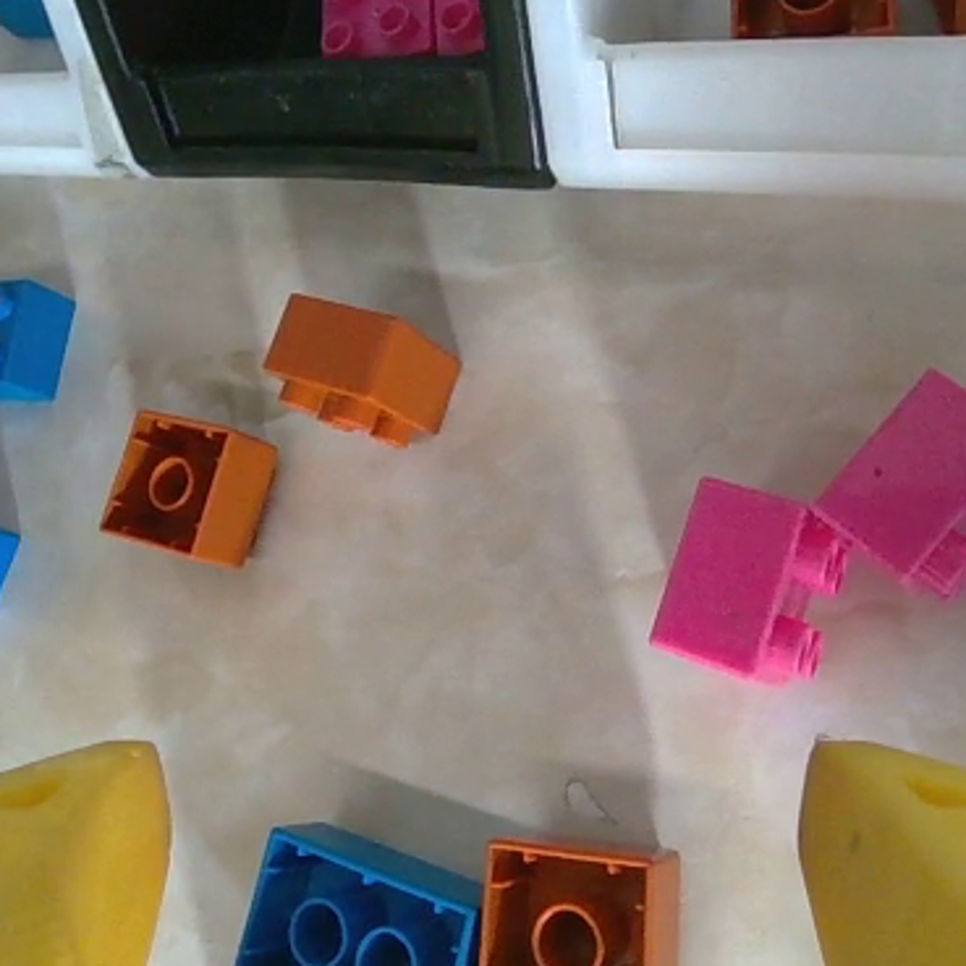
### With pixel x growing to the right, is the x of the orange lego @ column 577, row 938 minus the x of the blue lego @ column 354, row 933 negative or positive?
positive

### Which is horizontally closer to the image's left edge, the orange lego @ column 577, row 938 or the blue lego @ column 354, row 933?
the blue lego

